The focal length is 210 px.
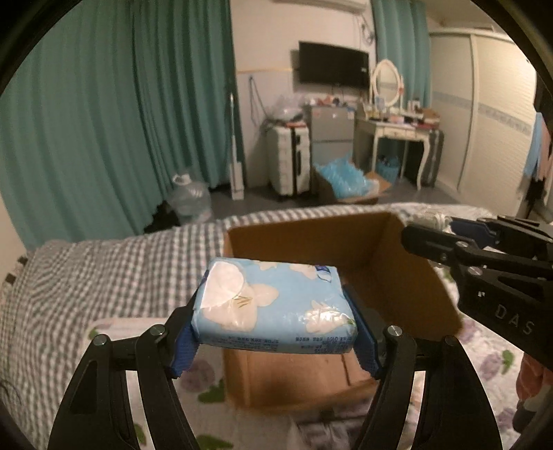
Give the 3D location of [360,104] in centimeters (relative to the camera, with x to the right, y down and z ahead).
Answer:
(82.6, -123.4, 166.2)

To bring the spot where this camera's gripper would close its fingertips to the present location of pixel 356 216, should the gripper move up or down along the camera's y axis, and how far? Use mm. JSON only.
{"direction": "up", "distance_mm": 54}

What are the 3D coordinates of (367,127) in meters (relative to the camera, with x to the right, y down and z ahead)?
(0.839, -0.951, 1.629)

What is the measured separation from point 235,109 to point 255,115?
0.619 feet

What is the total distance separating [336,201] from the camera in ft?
4.626

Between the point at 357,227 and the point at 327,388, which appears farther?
the point at 357,227

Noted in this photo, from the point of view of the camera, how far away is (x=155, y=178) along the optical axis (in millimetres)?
1752

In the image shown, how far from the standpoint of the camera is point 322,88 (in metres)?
1.595

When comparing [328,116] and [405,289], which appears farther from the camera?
[328,116]

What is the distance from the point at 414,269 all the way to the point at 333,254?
0.364 ft

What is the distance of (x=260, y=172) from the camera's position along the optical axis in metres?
1.998

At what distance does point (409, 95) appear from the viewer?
1.609 meters

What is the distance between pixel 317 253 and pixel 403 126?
1.963 m

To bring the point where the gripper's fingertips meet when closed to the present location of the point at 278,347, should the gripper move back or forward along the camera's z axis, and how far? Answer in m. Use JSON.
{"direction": "back", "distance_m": 0.047}

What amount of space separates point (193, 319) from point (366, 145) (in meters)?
2.059

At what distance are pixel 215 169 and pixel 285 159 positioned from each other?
0.760m

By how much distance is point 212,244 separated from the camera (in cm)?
37.2

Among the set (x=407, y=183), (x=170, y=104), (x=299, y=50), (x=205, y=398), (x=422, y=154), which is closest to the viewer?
(x=205, y=398)

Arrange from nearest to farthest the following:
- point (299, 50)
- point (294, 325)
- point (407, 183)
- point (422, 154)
point (294, 325), point (299, 50), point (422, 154), point (407, 183)

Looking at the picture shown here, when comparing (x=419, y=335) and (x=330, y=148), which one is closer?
(x=419, y=335)

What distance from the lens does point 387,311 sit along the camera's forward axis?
0.827ft

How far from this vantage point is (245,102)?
1.600 m

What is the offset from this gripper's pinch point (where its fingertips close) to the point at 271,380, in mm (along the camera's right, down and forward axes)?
(-3, 133, 71)

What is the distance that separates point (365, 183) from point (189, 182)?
1.211 meters

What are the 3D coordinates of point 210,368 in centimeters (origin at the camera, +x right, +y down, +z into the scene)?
(-7.7, 16.3, 21.1)

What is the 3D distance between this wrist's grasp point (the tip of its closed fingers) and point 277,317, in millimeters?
45

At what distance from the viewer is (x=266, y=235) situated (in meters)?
0.242
